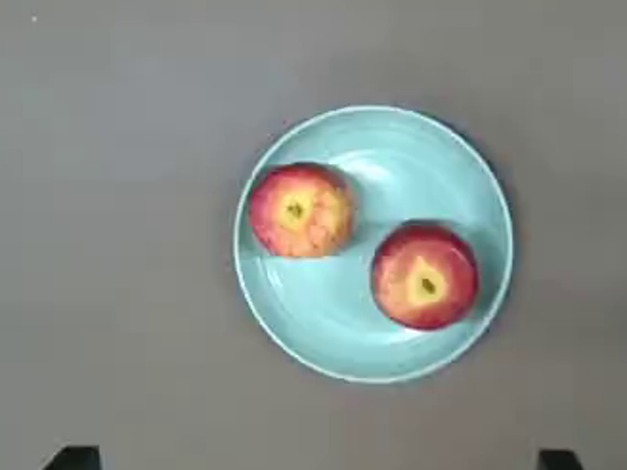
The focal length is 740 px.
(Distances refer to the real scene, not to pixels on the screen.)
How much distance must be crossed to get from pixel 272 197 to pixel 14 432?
0.313m

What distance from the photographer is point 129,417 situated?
605mm

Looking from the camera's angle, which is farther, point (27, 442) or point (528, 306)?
point (27, 442)

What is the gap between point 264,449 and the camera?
589 mm

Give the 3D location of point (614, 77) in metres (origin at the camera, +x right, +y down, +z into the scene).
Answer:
(0.214, -0.112, 0.512)

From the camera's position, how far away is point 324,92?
55.0 cm

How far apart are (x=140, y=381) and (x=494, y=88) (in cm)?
35.5

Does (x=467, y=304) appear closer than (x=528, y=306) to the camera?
Yes

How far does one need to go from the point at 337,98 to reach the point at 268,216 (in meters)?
0.112

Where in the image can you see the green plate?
(373, 245)

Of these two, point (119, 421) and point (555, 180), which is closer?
point (555, 180)

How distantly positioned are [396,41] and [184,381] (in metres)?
0.309

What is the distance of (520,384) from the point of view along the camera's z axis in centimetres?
54.8

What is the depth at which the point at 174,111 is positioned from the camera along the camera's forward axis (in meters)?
0.571

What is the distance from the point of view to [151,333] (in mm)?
594

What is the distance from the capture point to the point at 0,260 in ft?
2.000

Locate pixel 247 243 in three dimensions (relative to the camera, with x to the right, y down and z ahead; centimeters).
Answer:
(-4.8, 0.6, 55.6)

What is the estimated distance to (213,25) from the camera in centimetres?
55.8
